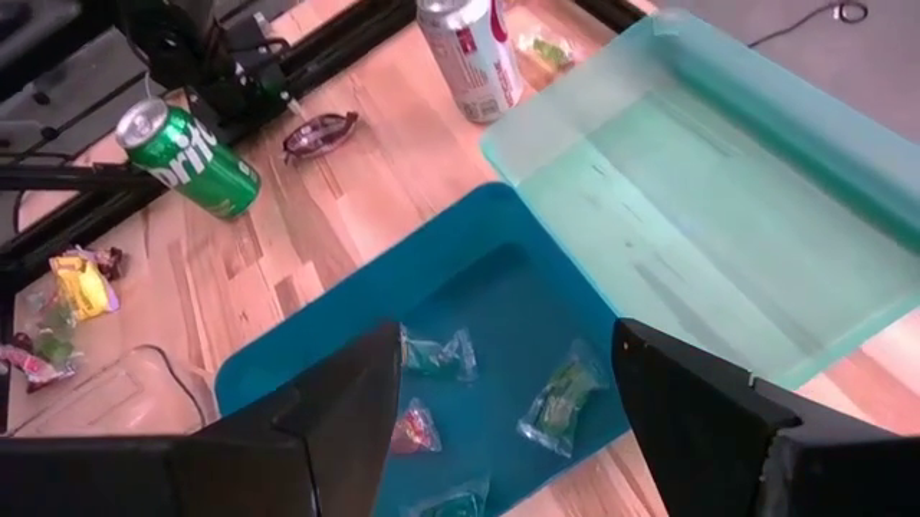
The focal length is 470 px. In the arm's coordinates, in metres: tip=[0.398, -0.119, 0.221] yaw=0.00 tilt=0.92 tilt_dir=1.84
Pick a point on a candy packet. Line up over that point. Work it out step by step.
Candy packet: at (548, 424)
Spot straight below the gripper: (593, 444)
Error right in the picture ≈ -0.029 m
Error up in the picture ≈ 0.018 m
Picture right, in the arm's axes = (cos(yaw), sin(yaw)) = (cos(0.00), sin(0.00)) = (1.000, 0.000)
Picture up, in the arm's axes = (-sin(yaw), cos(yaw)) = (0.000, 1.000)
Move = error right × picture right + error up × picture up = -0.029 × (1.000, 0.000) + 0.018 × (0.000, 1.000) = (-0.029, 0.018) m
Goal = tip + move = (0.398, -0.119) + (-0.029, 0.018) = (0.369, -0.101) m
Length of the move = √((-0.029)² + 0.018²) = 0.034 m
Lined up before moving (within 0.02 m)? 0.034 ≥ 0.02, so no
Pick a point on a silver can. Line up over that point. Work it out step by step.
Silver can: at (462, 23)
Spot straight below the gripper: (593, 444)
Error right in the picture ≈ -0.052 m
Error up in the picture ≈ 0.288 m
Picture right, in the arm's axes = (cos(yaw), sin(yaw)) = (cos(0.00), sin(0.00)) = (1.000, 0.000)
Picture up, in the arm's axes = (-sin(yaw), cos(yaw)) = (0.000, 1.000)
Move = error right × picture right + error up × picture up = -0.052 × (1.000, 0.000) + 0.288 × (0.000, 1.000) = (-0.052, 0.288) m
Goal = tip + move = (0.398, -0.119) + (-0.052, 0.288) = (0.346, 0.169) m
Length of the move = √((-0.052)² + 0.288²) = 0.293 m
Lined up before moving (within 0.02 m)? 0.293 ≥ 0.02, so no
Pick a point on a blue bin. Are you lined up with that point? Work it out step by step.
Blue bin: at (480, 275)
Spot straight below the gripper: (593, 444)
Error right in the picture ≈ -0.076 m
Error up in the picture ≈ 0.137 m
Picture right, in the arm's axes = (cos(yaw), sin(yaw)) = (cos(0.00), sin(0.00)) = (1.000, 0.000)
Picture up, in the arm's axes = (-sin(yaw), cos(yaw)) = (0.000, 1.000)
Move = error right × picture right + error up × picture up = -0.076 × (1.000, 0.000) + 0.137 × (0.000, 1.000) = (-0.076, 0.137) m
Goal = tip + move = (0.398, -0.119) + (-0.076, 0.137) = (0.322, 0.018) m
Length of the move = √((-0.076)² + 0.137²) = 0.157 m
Lined up (within 0.02 m)? 0.157 ≥ 0.02, so no
